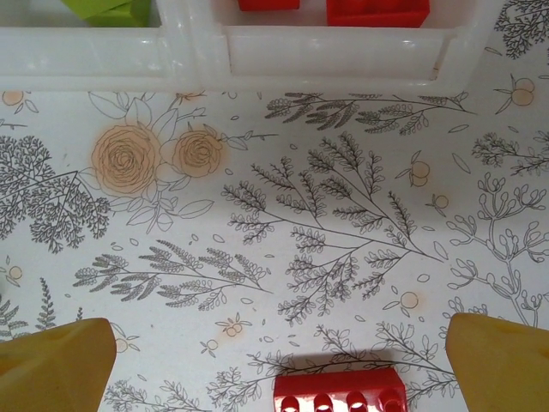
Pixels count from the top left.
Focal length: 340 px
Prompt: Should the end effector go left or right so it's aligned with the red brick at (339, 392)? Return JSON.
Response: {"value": "right"}

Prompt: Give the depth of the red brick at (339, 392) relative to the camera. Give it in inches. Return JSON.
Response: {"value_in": 6.3}

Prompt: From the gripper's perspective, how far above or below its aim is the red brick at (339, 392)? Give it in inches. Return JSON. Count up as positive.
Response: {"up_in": -3.1}

